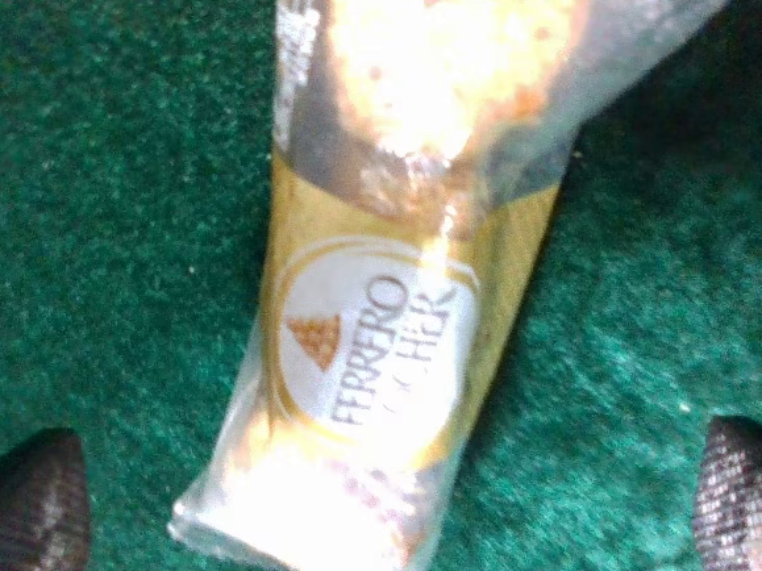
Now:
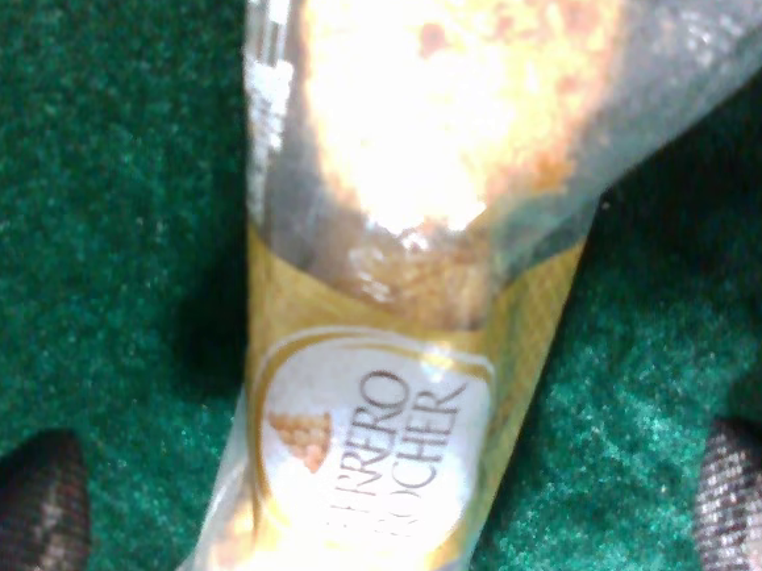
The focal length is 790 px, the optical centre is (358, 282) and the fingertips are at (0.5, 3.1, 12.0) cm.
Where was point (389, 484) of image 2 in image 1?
[388, 381]
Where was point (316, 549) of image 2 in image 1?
[323, 441]
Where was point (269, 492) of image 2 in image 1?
[285, 391]
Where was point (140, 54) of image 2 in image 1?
[180, 12]
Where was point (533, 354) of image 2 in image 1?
[513, 282]
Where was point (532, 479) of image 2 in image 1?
[511, 407]
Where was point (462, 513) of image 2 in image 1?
[449, 416]
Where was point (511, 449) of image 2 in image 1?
[493, 372]
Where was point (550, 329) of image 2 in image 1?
[528, 261]
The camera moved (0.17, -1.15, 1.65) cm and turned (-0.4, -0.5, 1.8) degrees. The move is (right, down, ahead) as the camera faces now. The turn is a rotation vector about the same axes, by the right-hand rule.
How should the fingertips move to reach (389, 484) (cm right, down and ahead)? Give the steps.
Same point in image 1: (388, 381)
Lens distortion: small
With the camera's turn undone = (388, 381) rotated by (0.4, 0.5, -1.8) degrees = (398, 374)
Parallax in y = 374 − 484 = -110 px
Pixels from centre = 374 − 282 = 92 px
Depth = (focal length × move down − pixels from centre × move ahead) ÷ parallax = (790 × (-1.15) − 92 × 1.65) ÷ (-110) = (-908.5 − 151.8) ÷ (-110) = -1060.3 ÷ (-110) = 9.6 cm
Right of the camera = (x − centre x) × depth ÷ focal length = (389 − 358) × 9.6 ÷ 790 = 0.4 cm
Down from the camera = (y − centre y) × depth ÷ focal length = (484 − 282) × 9.6 ÷ 790 = 2.5 cm
Offset = (right, down, depth) − fingertips = (0.4, 2.5, 9.6) − (0.5, 3.1, 12.0) = (-0.1, -0.6, -2.4) cm
Between the fingers? maybe
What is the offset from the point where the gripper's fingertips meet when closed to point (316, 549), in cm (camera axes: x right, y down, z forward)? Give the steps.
Same point in image 1: (323, 441)
Lens distortion: small
With the camera's turn undone = (323, 441) rotated by (0.4, 0.5, -1.8) degrees = (335, 436)
Parallax in y = 436 − 549 = -113 px
Pixels from centre = 436 − 282 = 154 px
Depth = (focal length × move down − pixels from centre × move ahead) ÷ parallax = (790 × (-1.15) − 154 × 1.65) ÷ (-113) = (-908.5 − 254.1) ÷ (-113) = -1162.6 ÷ (-113) = 10.3 cm
Right of the camera = (x − centre x) × depth ÷ focal length = (316 − 358) × 10.3 ÷ 790 = -0.5 cm
Down from the camera = (y − centre y) × depth ÷ focal length = (549 − 282) × 10.3 ÷ 790 = 3.5 cm
Offset = (right, down, depth) − fingertips = (-0.5, 3.5, 10.3) − (0.5, 3.1, 12.0) = (-1.0, 0.4, -1.7) cm
Between the fingers? yes
